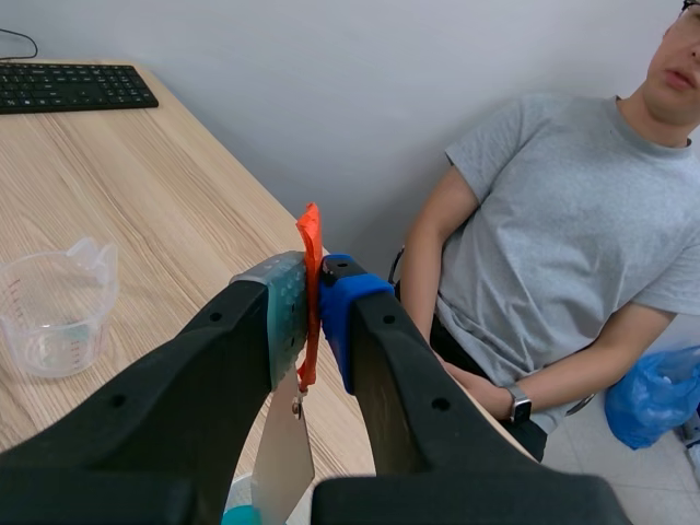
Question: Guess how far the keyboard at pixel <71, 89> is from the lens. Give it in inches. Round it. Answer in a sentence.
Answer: The keyboard at pixel <71, 89> sits 26 inches from the camera.

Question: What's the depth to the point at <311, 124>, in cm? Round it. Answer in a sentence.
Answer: In camera coordinates, the point at <311, 124> has a depth of 91 centimeters.

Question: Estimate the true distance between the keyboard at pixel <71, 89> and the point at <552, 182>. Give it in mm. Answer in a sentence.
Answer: The point at <552, 182> lies at a distance from the keyboard at pixel <71, 89> of about 814 millimeters.

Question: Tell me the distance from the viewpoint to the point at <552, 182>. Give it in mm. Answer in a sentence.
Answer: From where the picture was taken, the point at <552, 182> is about 753 millimeters away.

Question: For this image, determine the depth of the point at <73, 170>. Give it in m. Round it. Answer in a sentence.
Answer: The z-distance from the camera to the point at <73, 170> is 0.57 meters.

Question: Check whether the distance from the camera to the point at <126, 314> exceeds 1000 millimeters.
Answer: No

